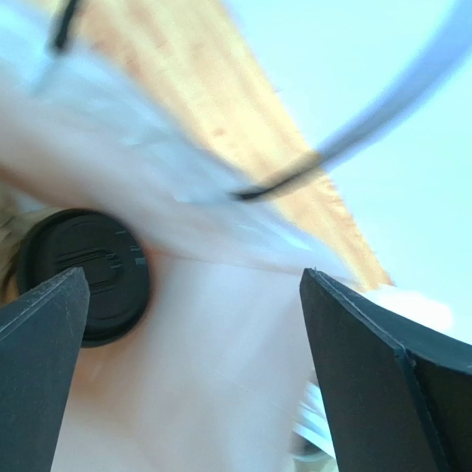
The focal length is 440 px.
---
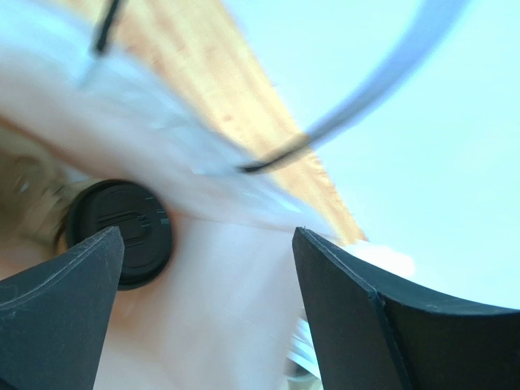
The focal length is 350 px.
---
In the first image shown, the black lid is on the left.
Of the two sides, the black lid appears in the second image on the left.
